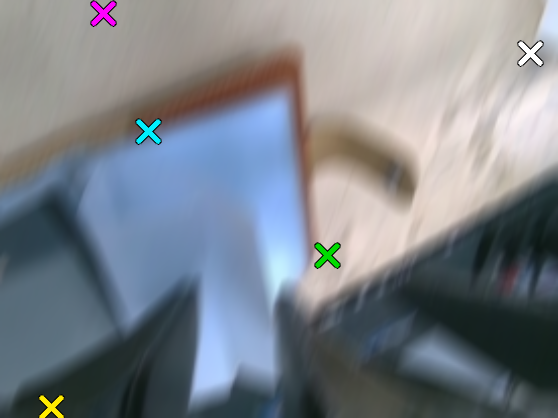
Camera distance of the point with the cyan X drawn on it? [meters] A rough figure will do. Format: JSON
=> {"estimate_m": 0.15}
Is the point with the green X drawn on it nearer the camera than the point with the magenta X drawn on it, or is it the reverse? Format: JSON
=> {"estimate": "point with the magenta X drawn on it"}
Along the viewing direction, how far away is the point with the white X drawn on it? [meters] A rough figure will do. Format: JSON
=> {"estimate_m": 0.29}
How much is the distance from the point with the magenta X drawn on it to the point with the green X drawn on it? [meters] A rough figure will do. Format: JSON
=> {"estimate_m": 0.17}
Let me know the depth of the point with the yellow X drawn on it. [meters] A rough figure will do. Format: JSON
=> {"estimate_m": 0.06}
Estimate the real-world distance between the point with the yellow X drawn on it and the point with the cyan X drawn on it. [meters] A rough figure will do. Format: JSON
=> {"estimate_m": 0.10}
